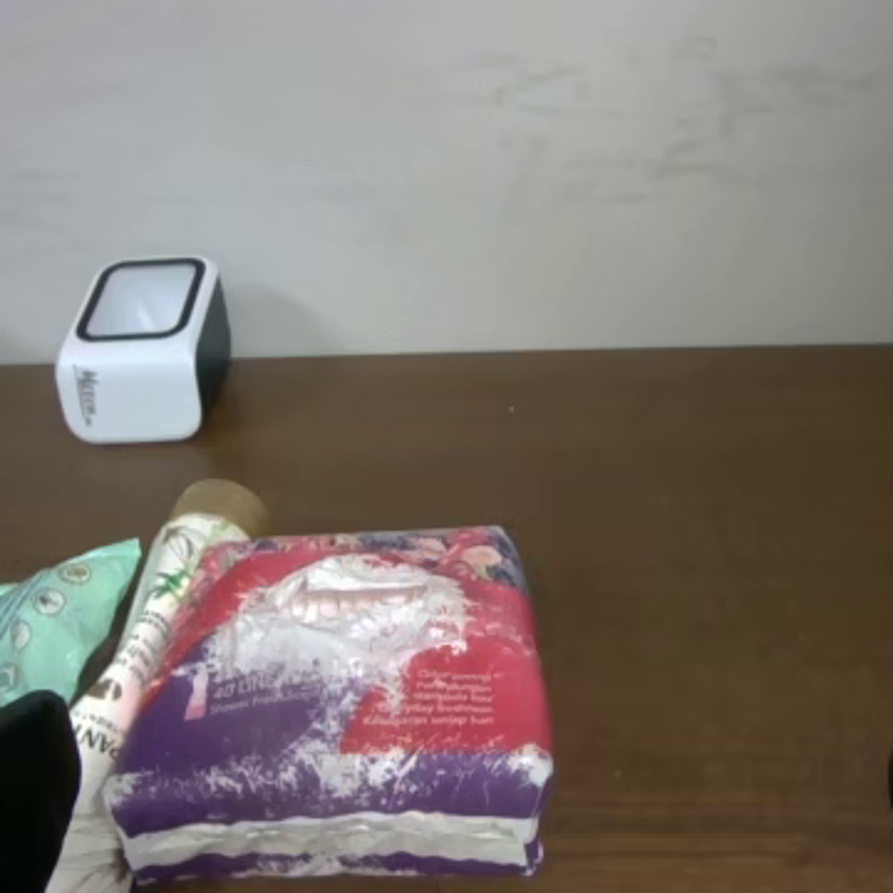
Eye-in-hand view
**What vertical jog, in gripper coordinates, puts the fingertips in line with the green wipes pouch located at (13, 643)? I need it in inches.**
Down: 4.7 inches

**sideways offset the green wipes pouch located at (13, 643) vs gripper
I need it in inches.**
Left: 6.7 inches

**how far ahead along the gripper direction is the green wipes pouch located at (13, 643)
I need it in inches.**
6.5 inches

